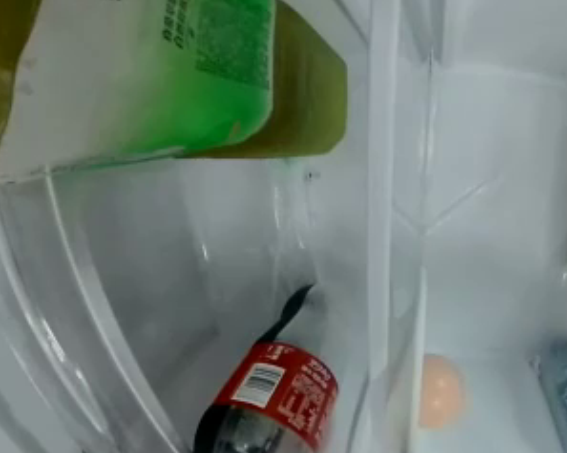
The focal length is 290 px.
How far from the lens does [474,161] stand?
11.38 inches

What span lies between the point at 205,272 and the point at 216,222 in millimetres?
85

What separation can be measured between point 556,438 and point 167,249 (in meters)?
0.57

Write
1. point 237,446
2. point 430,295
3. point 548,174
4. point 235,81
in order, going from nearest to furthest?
point 235,81 → point 237,446 → point 548,174 → point 430,295

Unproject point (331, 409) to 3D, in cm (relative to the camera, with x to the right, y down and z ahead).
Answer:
(3.4, 16.9, 23.5)

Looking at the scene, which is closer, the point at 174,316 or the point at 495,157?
the point at 495,157

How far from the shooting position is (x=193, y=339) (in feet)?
1.49

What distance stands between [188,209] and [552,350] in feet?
1.89

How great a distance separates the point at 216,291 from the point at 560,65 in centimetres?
54.4

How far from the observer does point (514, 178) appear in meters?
0.27

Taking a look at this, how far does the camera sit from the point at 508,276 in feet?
0.94

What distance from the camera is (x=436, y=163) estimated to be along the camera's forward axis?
311mm

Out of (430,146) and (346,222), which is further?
(346,222)

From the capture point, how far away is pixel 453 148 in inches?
11.74

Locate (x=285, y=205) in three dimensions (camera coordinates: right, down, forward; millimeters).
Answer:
(2, -28, 413)

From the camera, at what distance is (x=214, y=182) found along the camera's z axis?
0.45 m

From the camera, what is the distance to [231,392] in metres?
0.22

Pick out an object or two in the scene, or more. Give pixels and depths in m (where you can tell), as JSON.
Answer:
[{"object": "cola bottle", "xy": [260, 413], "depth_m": 0.200}, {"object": "green tea bottle", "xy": [88, 21]}, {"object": "egg", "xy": [441, 392]}]
